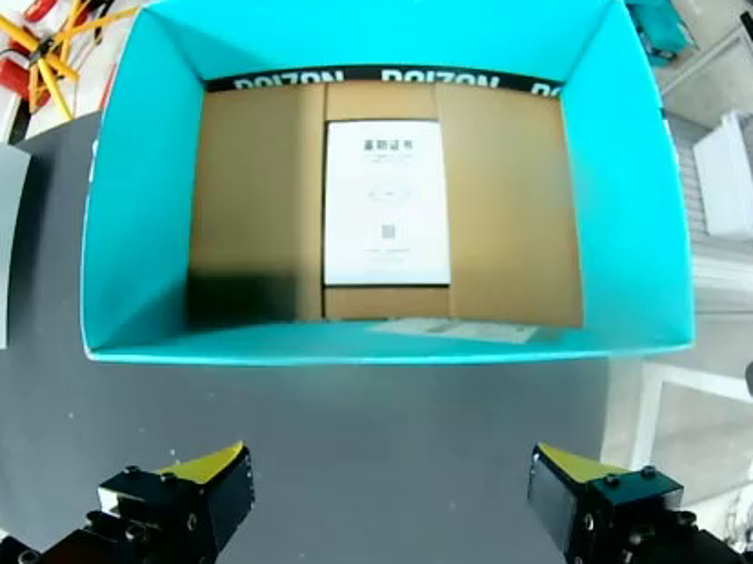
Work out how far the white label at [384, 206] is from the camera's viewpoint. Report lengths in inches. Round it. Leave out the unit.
14

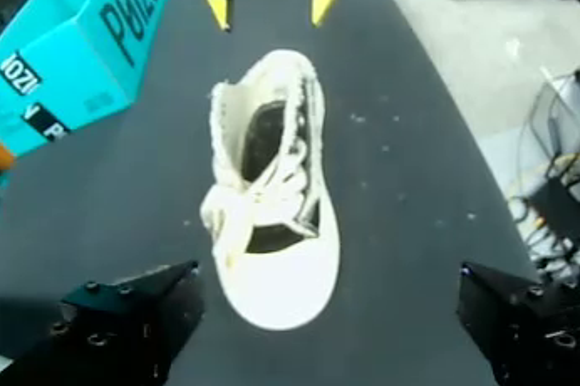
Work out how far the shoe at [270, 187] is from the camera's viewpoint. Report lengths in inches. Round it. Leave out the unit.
9

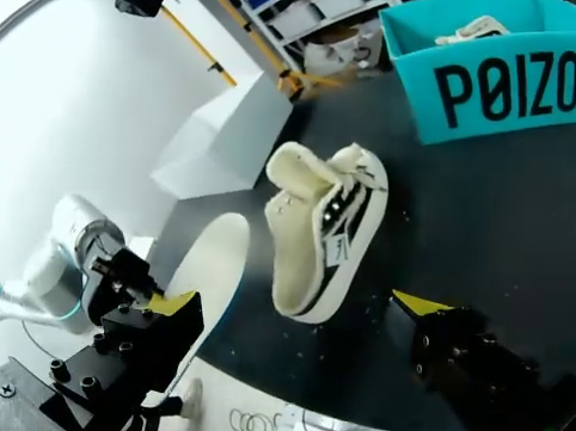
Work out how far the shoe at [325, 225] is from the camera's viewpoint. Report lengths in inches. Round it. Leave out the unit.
11

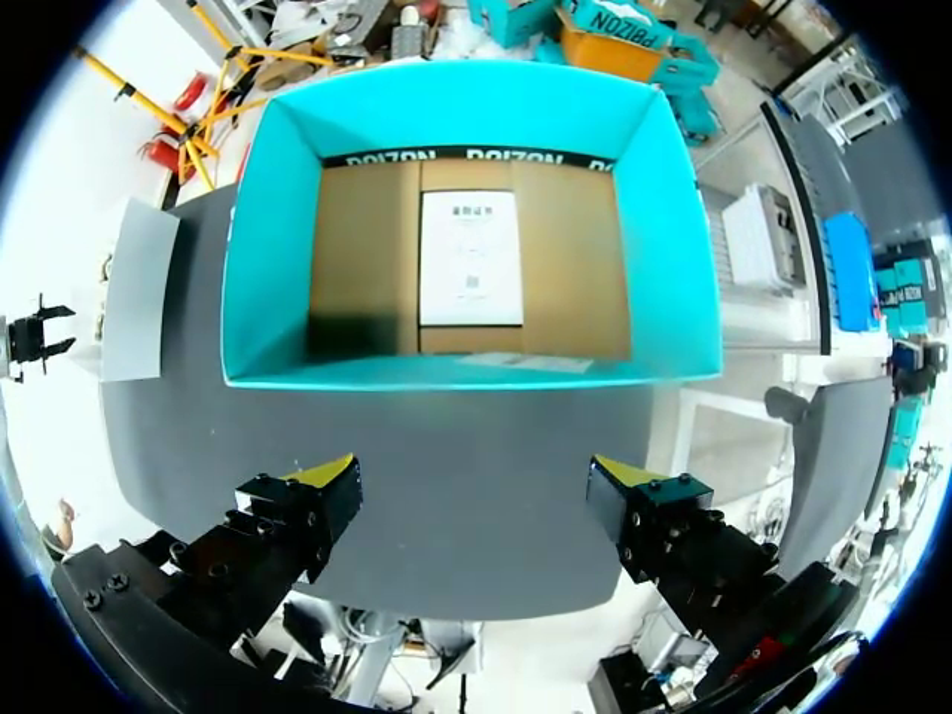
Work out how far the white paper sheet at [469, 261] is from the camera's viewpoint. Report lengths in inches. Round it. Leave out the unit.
14

